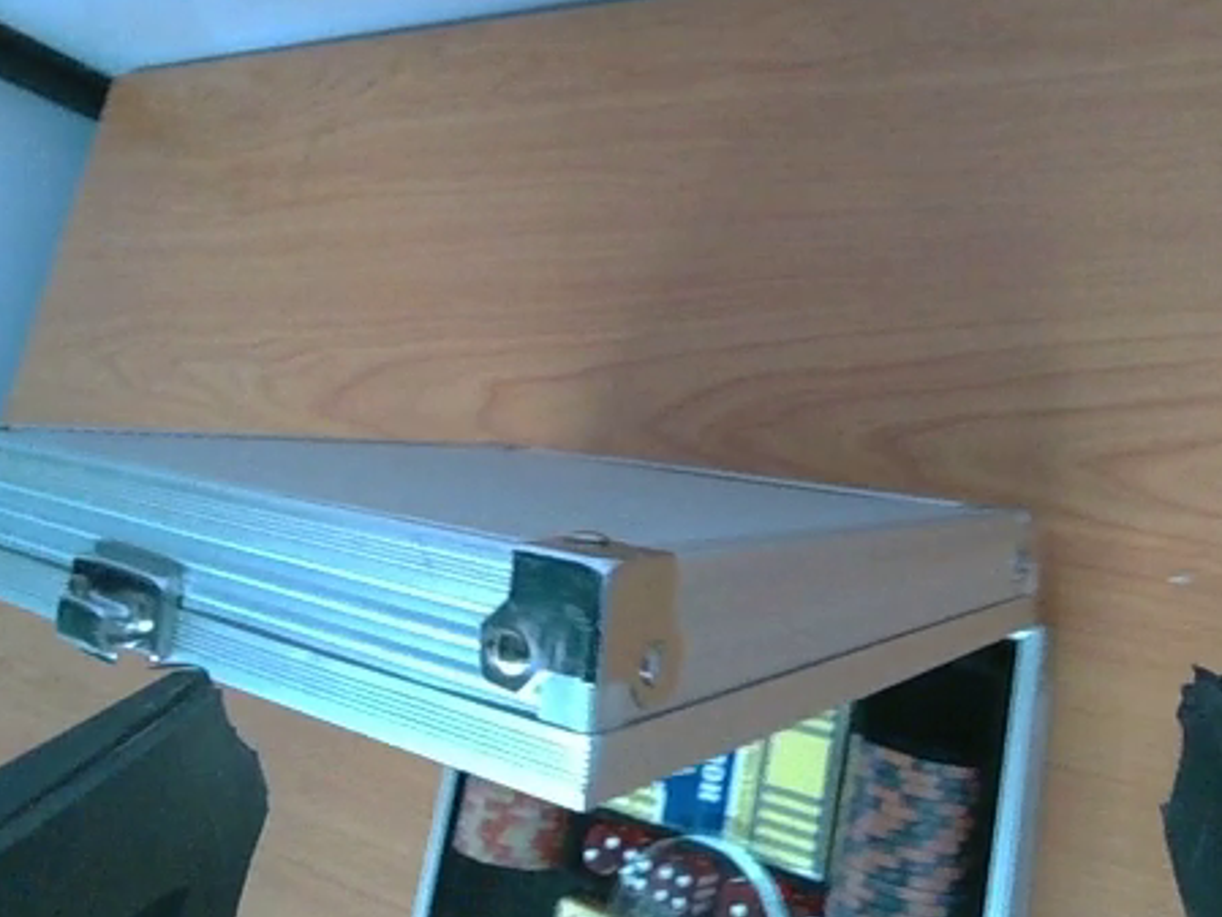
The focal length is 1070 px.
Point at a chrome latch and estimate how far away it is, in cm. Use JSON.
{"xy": [123, 589], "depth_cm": 17.7}
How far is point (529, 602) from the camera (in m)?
0.14
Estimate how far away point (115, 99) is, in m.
0.73
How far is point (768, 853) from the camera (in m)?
0.33
